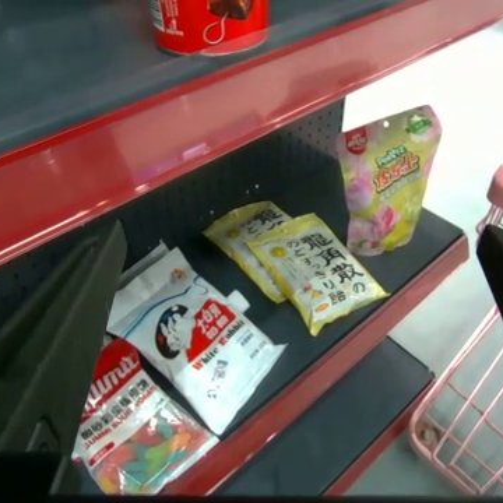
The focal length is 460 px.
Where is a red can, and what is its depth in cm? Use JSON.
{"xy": [210, 27], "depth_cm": 23.5}
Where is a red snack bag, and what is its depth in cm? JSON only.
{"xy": [141, 440], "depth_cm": 49.3}
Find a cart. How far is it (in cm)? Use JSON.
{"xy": [477, 432], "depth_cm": 98.4}
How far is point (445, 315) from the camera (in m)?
1.19
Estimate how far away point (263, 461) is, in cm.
85.7
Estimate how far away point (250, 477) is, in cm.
84.0
